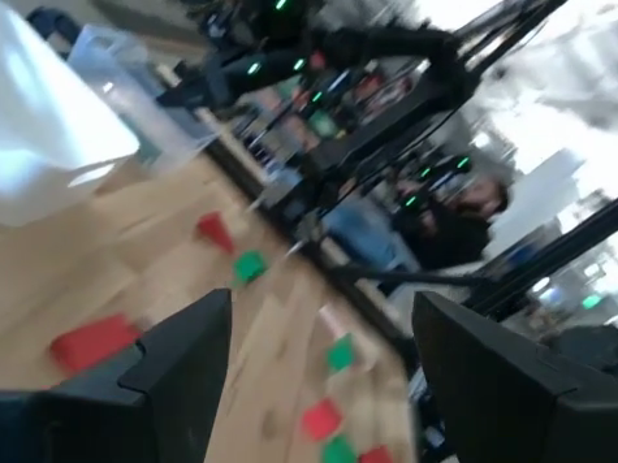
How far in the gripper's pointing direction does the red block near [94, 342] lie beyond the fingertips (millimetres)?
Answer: 172
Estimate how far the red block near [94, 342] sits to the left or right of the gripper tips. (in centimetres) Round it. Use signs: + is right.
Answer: -16
